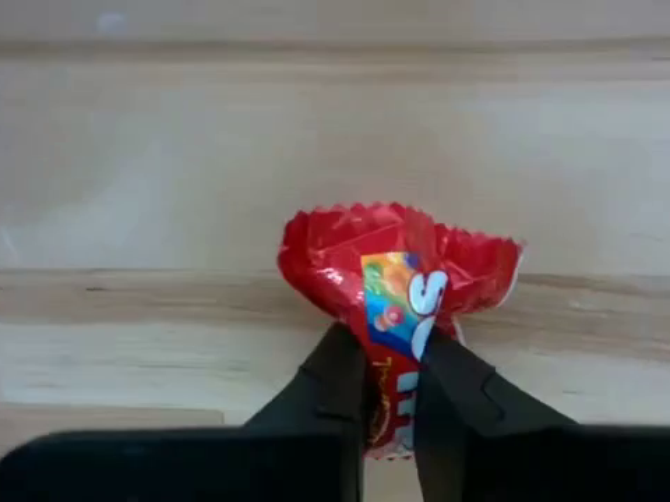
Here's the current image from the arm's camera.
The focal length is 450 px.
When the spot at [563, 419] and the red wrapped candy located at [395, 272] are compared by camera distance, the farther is the red wrapped candy located at [395, 272].
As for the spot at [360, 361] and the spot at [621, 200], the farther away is the spot at [621, 200].
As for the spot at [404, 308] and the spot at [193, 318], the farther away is the spot at [193, 318].
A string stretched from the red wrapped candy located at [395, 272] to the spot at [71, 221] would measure 3.5 in.
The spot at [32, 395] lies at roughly 5.4 in from the camera.
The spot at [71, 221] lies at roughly 4.7 in from the camera.
